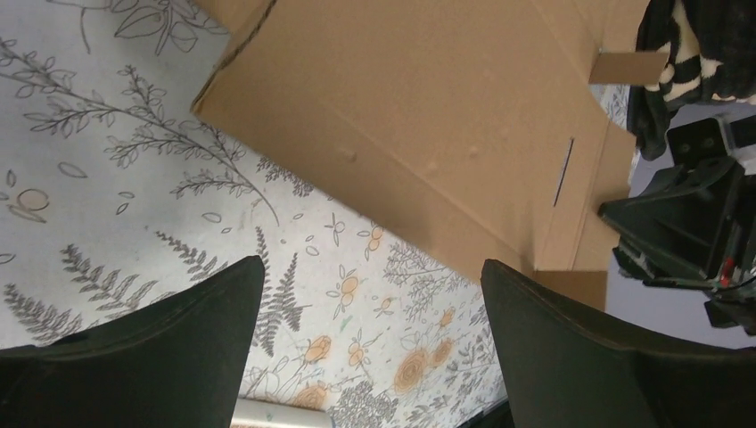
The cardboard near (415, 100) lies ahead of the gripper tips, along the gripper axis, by 0.058 metres.
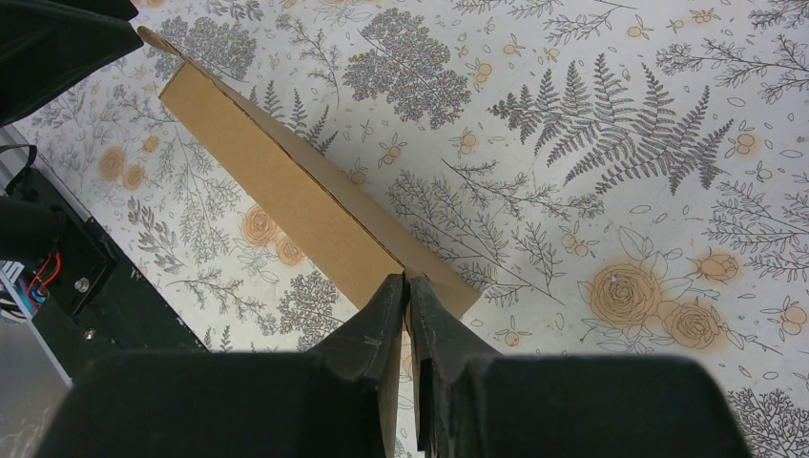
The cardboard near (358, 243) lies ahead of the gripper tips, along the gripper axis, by 0.030 metres.
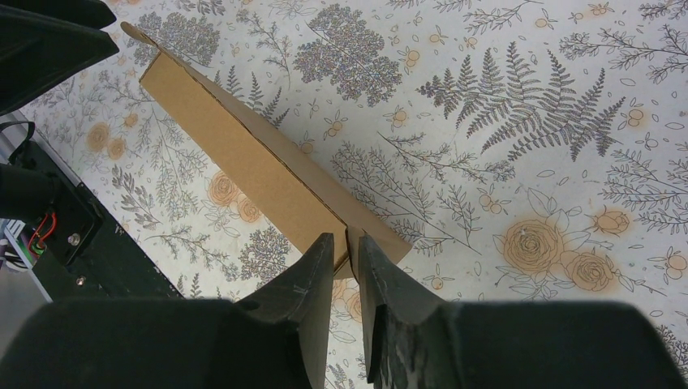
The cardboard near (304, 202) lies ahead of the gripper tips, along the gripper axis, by 0.034 metres.
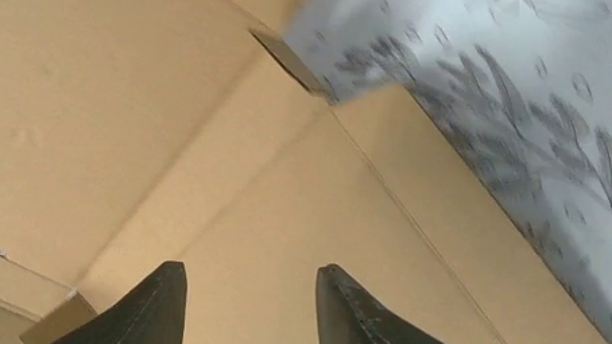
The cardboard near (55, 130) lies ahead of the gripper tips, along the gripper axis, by 0.099 metres.
